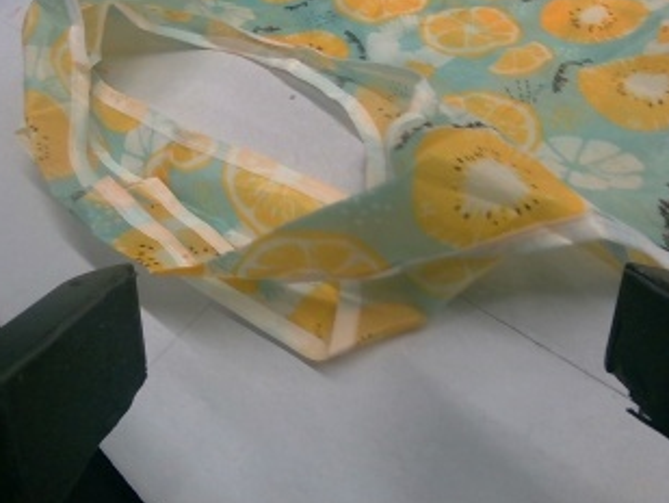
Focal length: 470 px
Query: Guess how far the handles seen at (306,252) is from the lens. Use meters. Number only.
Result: 0.137
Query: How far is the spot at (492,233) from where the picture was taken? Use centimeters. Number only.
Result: 12.4
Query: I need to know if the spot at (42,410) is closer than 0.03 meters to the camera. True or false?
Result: False
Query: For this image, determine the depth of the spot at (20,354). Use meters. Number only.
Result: 0.059
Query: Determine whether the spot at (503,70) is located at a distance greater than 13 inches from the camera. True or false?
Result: False
